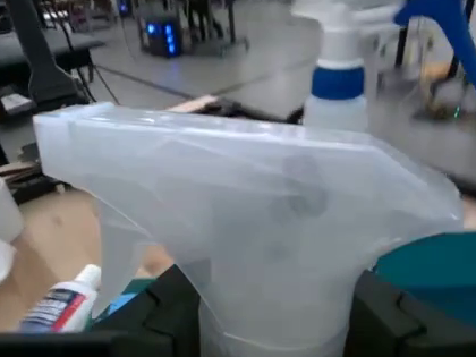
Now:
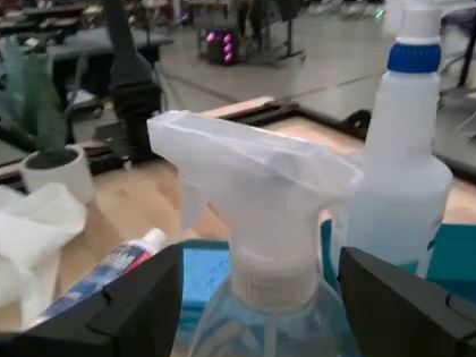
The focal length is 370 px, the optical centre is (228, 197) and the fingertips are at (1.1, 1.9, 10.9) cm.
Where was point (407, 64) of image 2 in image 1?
[331, 89]
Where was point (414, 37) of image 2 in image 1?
[335, 61]
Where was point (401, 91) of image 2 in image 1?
[328, 115]
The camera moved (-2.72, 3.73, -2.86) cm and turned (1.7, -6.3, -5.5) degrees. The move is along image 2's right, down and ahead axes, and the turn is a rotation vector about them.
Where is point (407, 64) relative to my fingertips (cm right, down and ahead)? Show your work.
Same point in image 1: (331, 89)
Lens distortion: small
With the camera's turn undone = (331, 89) rotated by (-1.7, 6.3, 5.5) degrees = (385, 109)
Parallax in y = 109 − 64 = 45 px
Pixels from centre = 109 − 197 = -88 px
Depth = (focal length × move down − pixels from centre × move ahead) / parallax = (370 × 3.73 − (-88) × (-2.86)) / 45 = (1380.1 − 251.68) / 45 = 1128.42 / 45 = 25.1 cm
Right of the camera ≈ 12.3 cm
Down from the camera ≈ -9.2 cm
From the fingertips = (right, down, depth) − fingertips = (12.3, -9.2, 25.1) − (1.1, 1.9, 10.9) = (11.2, -11.1, 14.2) cm
Would closing now pinch that exact spot? no
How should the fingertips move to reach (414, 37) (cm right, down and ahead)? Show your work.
Same point in image 1: (335, 61)
Lens distortion: small
With the camera's turn undone = (335, 61) rotated by (-1.7, 6.3, 5.5) degrees = (392, 81)
Parallax in y = 81 − 37 = 44 px
Pixels from centre = 81 − 197 = -116 px
Depth = (focal length × move down − pixels from centre × move ahead) / parallax = (370 × 3.73 − (-116) × (-2.86)) / 44 = (1380.1 − 331.76) / 44 = 1048.34 / 44 = 23.8 cm
Right of the camera ≈ 12.0 cm
Down from the camera ≈ -10.5 cm
From the fingertips = (right, down, depth) − fingertips = (12.0, -10.5, 23.8) − (1.1, 1.9, 10.9) = (10.9, -12.4, 12.9) cm
Would closing now pinch that exact spot? no
